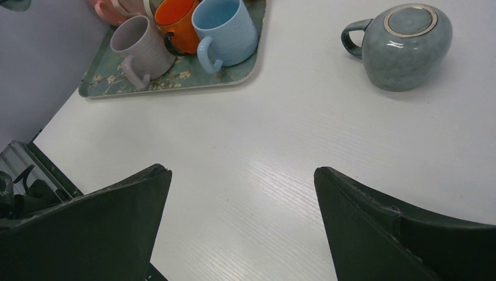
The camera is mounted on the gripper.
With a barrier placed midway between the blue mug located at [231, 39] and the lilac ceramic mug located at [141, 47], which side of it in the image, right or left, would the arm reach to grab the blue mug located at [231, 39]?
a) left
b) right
b
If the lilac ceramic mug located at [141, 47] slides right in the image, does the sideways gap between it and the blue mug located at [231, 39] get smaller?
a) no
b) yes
b
